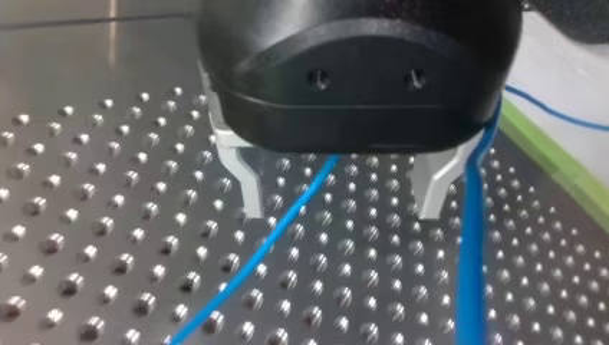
The range from the camera to the spot at <489, 282> is 0.250 m.
Comparing the spot at <424, 250> with the spot at <35, 309>, the object at greater depth is the spot at <424, 250>.
Comparing how far the spot at <355, 272> and the spot at <84, 292> are from the camera, the farther is the spot at <355, 272>.
Going straight from the spot at <355, 272> to the spot at <424, 250> covers 0.050 m.
